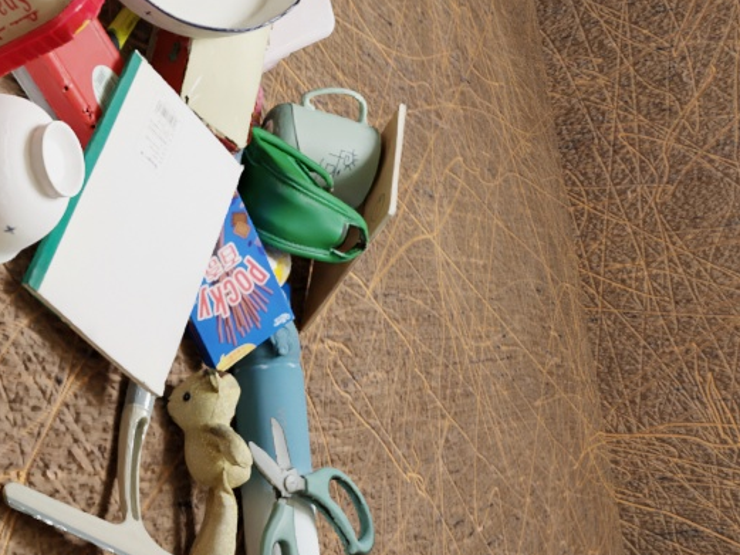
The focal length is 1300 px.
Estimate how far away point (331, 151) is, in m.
1.23
